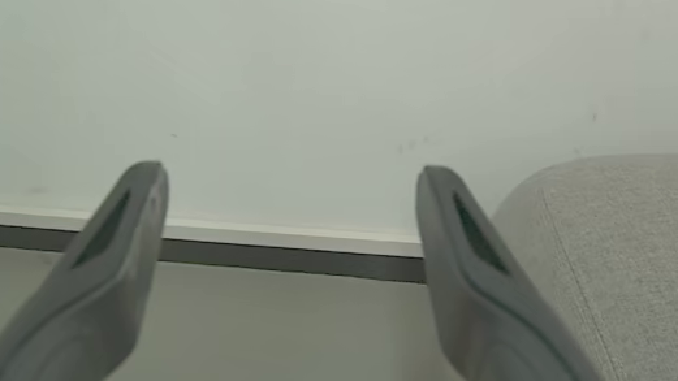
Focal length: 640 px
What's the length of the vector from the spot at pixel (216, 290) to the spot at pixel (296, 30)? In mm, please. 356 millimeters or so.
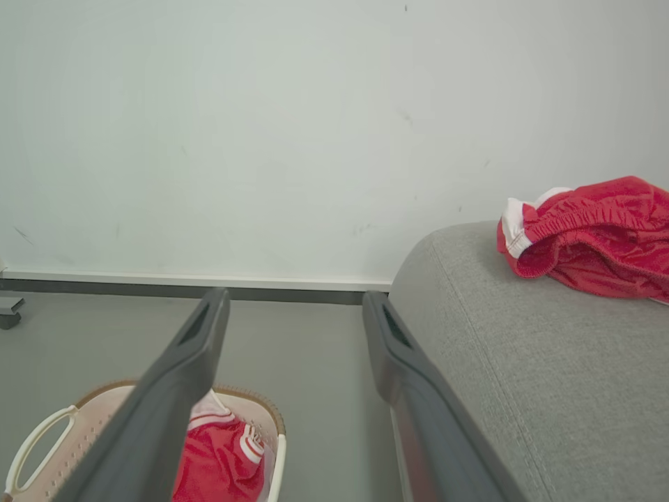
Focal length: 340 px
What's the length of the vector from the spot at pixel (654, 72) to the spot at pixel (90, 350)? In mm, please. 1174 millimeters or so.
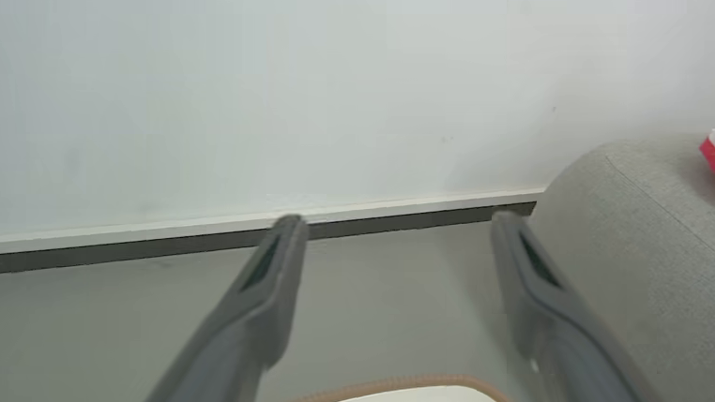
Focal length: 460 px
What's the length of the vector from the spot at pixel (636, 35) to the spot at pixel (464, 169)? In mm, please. 375 millimeters or so.
